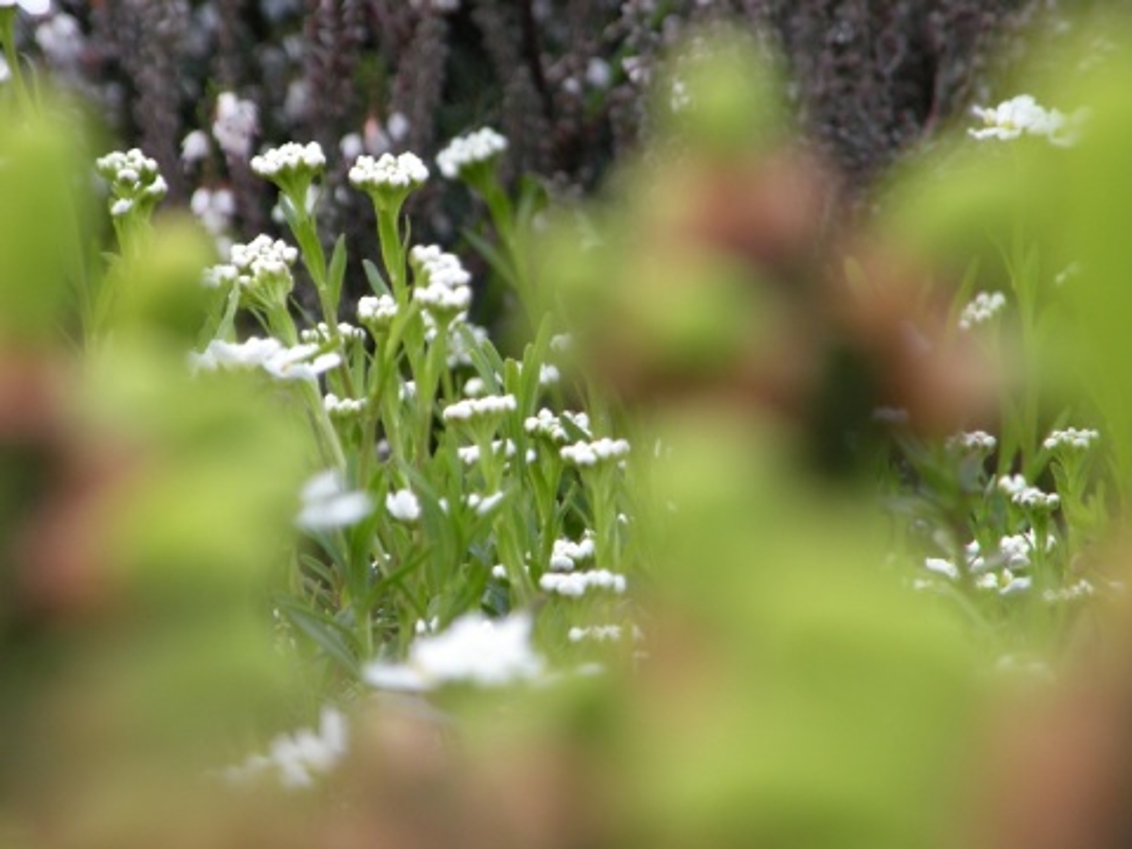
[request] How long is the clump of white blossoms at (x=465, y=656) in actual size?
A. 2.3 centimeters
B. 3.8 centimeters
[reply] B.
